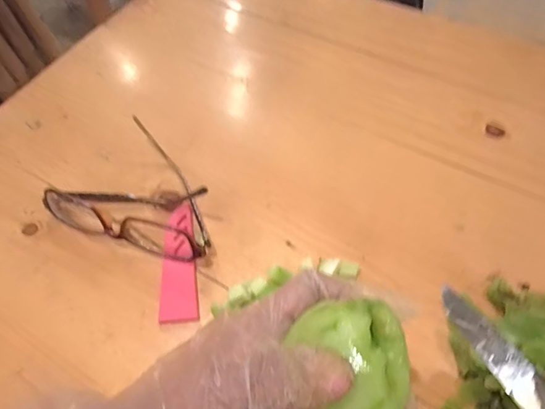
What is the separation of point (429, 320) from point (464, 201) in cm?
10.3

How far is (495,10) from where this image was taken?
1694mm

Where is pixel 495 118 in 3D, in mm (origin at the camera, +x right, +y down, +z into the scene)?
(193, -74, 337)

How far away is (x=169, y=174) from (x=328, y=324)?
0.215m

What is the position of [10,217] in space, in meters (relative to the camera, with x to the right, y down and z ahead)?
(-0.202, 0.010, 0.302)

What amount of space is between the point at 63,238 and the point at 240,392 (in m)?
0.223

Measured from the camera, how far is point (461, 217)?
29.5cm

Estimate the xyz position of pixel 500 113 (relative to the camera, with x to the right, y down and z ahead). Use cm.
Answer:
(19.8, -7.8, 33.8)

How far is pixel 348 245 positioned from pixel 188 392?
175mm

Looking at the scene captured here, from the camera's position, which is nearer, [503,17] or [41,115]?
[41,115]

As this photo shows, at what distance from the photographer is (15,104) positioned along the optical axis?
1.168 feet

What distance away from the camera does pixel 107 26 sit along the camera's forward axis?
1.334 ft

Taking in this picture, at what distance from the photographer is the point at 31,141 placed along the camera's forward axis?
13.26 inches

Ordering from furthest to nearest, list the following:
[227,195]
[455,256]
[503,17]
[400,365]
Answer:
[503,17]
[227,195]
[455,256]
[400,365]

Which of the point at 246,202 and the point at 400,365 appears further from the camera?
the point at 246,202

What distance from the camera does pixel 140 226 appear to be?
27.8cm

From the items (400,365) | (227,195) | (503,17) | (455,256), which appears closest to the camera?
(400,365)

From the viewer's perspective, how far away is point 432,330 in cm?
25.1

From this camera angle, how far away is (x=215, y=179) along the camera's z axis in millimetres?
317

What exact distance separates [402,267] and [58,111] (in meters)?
0.318

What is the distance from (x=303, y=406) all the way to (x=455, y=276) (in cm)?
18.5

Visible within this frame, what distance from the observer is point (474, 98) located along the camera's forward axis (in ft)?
1.141

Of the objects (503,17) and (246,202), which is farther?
(503,17)
